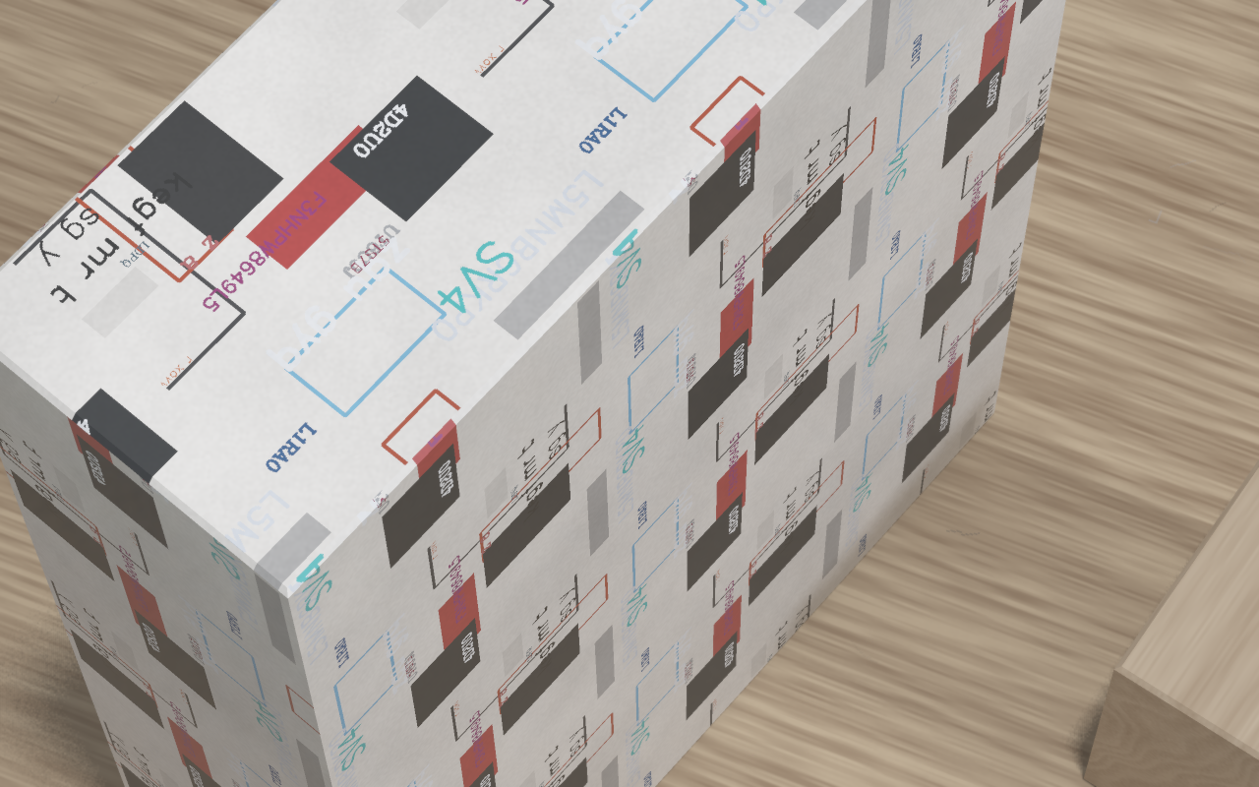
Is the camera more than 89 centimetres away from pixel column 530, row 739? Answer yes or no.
no
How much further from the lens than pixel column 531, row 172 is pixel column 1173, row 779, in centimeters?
approx. 16.4 centimetres
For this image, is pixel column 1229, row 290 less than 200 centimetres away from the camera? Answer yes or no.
yes
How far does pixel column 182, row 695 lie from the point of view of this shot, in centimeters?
approx. 57.0 centimetres
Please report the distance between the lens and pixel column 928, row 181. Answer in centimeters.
approx. 59.4 centimetres
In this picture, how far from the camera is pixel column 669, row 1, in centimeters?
approx. 51.7 centimetres
